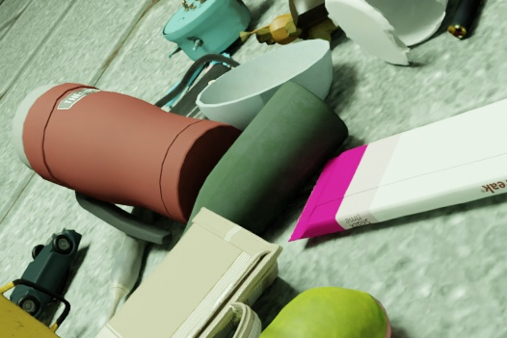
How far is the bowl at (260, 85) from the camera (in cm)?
65.4
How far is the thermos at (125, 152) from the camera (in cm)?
67.6
